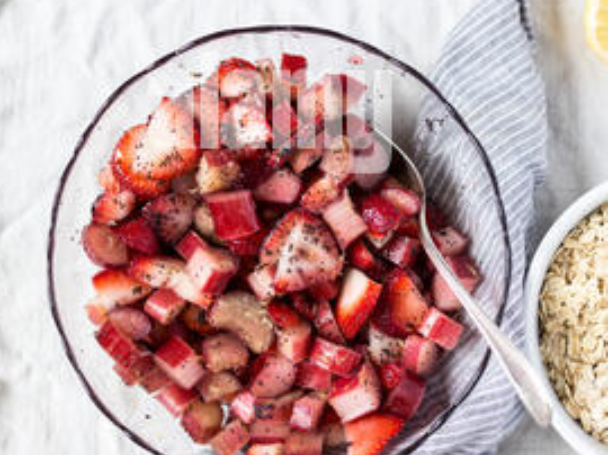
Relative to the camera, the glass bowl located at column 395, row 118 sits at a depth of 87 centimeters.
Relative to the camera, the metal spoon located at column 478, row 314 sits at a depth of 80 centimeters.
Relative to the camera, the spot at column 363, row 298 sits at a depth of 81 centimeters.
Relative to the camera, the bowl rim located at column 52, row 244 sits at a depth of 84 centimeters.
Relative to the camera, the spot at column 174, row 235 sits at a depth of 83 centimeters.
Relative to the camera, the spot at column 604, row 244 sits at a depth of 85 centimeters.
